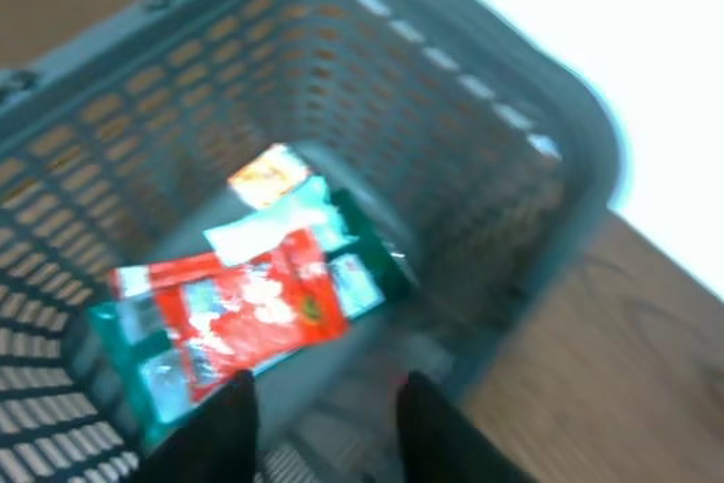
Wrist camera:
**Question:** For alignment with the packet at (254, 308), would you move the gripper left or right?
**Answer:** left

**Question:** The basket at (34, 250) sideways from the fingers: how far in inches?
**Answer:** left by 8.6

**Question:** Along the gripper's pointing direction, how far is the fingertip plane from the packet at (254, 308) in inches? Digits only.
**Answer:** 11.3

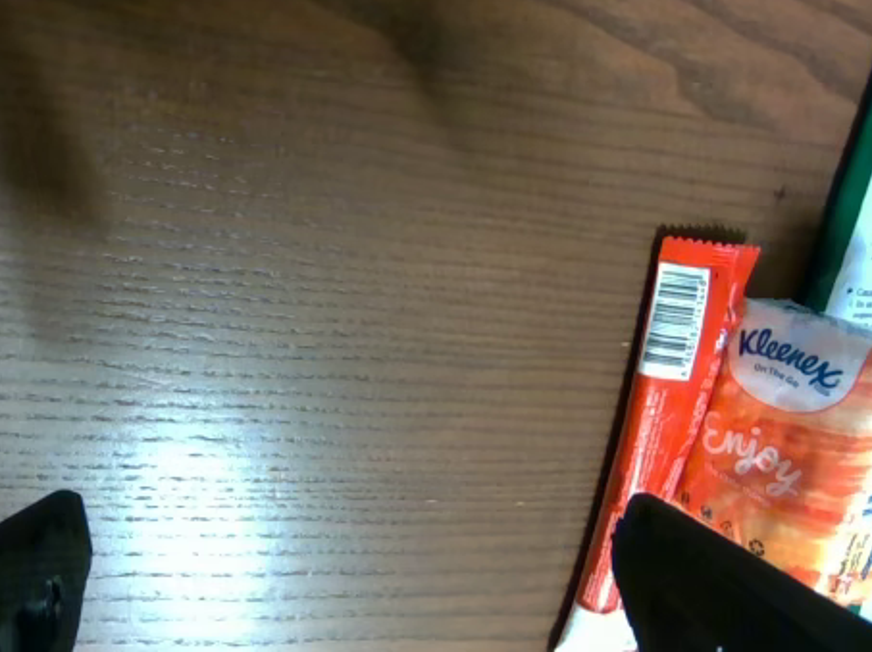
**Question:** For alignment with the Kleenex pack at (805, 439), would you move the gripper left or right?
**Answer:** right

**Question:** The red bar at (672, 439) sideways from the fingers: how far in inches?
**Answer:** right by 3.8

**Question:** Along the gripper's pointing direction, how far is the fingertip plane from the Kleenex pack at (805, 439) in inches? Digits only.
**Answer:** 2.4

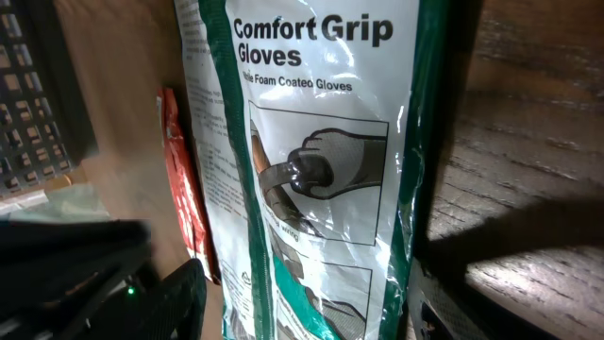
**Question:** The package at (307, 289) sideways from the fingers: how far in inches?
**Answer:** right by 0.1

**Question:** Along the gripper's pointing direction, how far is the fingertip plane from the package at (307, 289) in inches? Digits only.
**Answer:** 0.4

